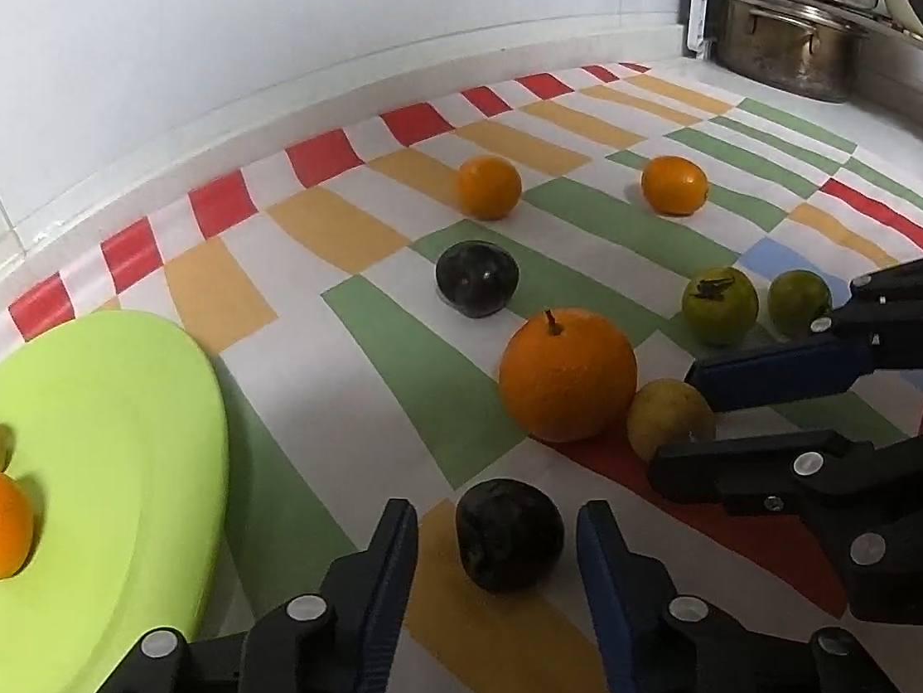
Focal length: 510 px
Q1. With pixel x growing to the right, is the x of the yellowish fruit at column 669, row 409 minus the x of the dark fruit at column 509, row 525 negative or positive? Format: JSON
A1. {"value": "positive"}

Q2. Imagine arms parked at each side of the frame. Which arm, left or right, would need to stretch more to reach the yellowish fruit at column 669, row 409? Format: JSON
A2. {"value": "left"}

